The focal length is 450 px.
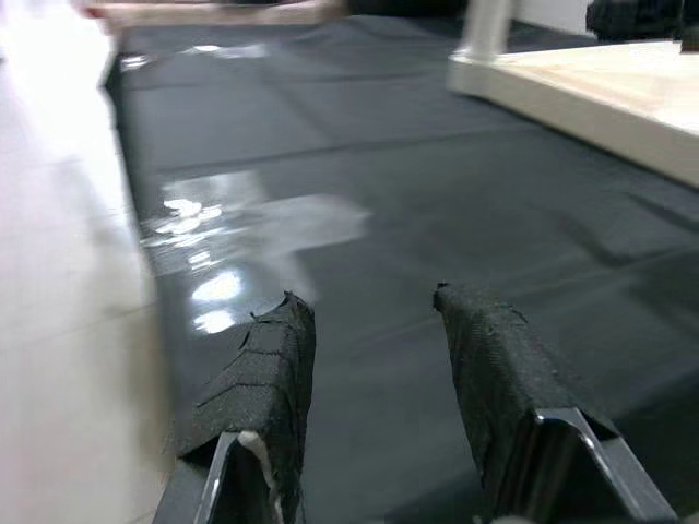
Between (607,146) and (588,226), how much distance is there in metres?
0.153

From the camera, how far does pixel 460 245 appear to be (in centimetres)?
27.2

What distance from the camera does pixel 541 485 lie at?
0.209ft

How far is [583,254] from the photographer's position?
27.2 centimetres

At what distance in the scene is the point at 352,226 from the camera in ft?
0.922

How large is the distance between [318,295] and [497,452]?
0.528 feet

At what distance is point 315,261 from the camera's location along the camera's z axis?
0.816 feet

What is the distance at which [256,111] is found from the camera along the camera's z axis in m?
0.440

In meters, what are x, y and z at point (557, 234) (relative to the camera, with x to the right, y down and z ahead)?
(0.131, -0.016, 0.290)

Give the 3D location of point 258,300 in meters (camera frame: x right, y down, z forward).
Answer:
(-0.047, 0.020, 0.219)

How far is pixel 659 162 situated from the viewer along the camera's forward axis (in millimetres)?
373

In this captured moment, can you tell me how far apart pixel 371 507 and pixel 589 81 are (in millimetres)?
521

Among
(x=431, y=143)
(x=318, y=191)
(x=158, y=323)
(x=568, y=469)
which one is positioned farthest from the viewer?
(x=431, y=143)

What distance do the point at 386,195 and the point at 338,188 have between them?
0.115 feet

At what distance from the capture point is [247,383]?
0.226 feet

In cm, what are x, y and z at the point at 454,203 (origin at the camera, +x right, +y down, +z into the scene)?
(7.0, -3.9, 31.5)

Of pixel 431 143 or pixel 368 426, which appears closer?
pixel 368 426

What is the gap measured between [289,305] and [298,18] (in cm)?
120.5

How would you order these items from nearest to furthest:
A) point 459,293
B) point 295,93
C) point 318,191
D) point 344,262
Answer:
point 459,293, point 344,262, point 318,191, point 295,93

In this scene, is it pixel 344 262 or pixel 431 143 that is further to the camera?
pixel 431 143

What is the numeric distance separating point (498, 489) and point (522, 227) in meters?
0.247

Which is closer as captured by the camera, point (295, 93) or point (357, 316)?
point (357, 316)

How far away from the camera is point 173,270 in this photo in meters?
0.234
